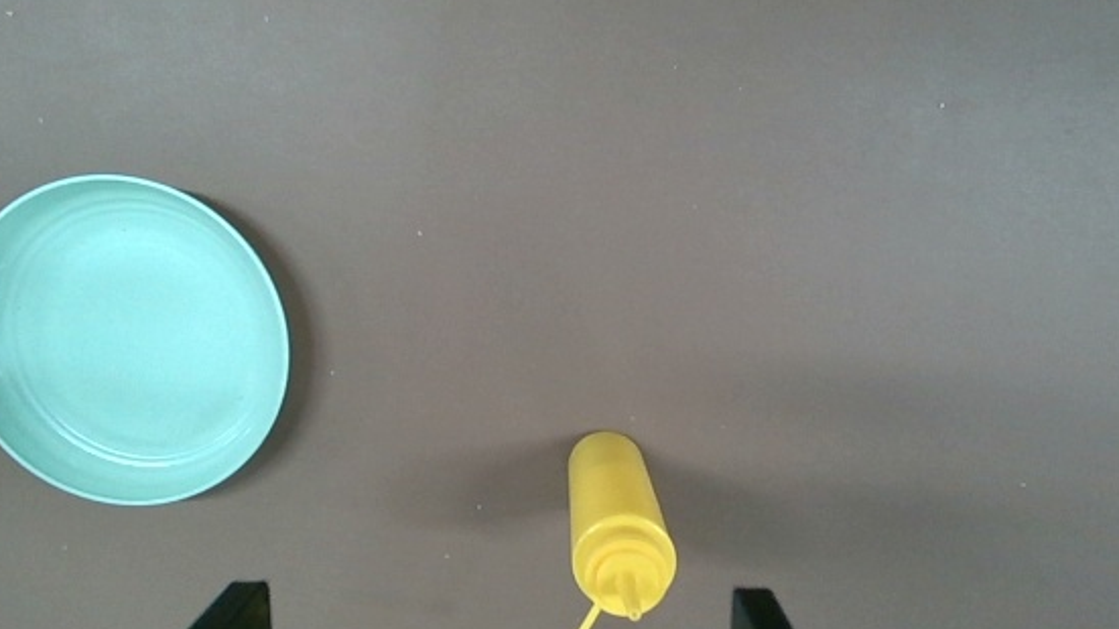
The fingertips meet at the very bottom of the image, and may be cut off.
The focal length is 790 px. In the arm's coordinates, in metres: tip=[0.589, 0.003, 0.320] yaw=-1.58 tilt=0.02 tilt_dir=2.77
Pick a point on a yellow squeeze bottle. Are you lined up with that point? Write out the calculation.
Yellow squeeze bottle: at (624, 552)
Where the gripper would land: (541, 342)
Offset right in the image: about 0.040 m
Offset up in the image: about -0.074 m
Image right, in the arm's axes = (cos(yaw), sin(yaw)) = (cos(-1.58), sin(-1.58)) = (-0.009, -1.000)
Image up, in the arm's axes = (-sin(yaw), cos(yaw)) = (1.000, -0.009)
Move = offset right * image right + offset up * image up = 0.040 * (-0.009, -1.000) + (-0.074) * (1.000, -0.009) = (-0.074, -0.039) m
New position = tip + move = (0.589, 0.003) + (-0.074, -0.039) = (0.515, -0.036) m
Distance to move = sqrt((-0.074)^2 + (-0.039)^2) = 0.084 m
Lined up (within 0.02 m)? 0.084 >= 0.02, so no
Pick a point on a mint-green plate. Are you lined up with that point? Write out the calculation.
Mint-green plate: at (118, 329)
Where the gripper would land: (541, 342)
Offset right in the image: about -0.259 m
Offset up in the image: about 0.012 m
Image right, in the arm's axes = (cos(yaw), sin(yaw)) = (cos(-1.58), sin(-1.58)) = (-0.009, -1.000)
Image up, in the arm's axes = (-sin(yaw), cos(yaw)) = (1.000, -0.009)
Move = offset right * image right + offset up * image up = -0.259 * (-0.009, -1.000) + 0.012 * (1.000, -0.009) = (0.014, 0.259) m
New position = tip + move = (0.589, 0.003) + (0.014, 0.259) = (0.603, 0.262) m
Distance to move = sqrt(0.014^2 + 0.259^2) = 0.259 m
Lined up (within 0.02 m)? 0.259 >= 0.02, so no
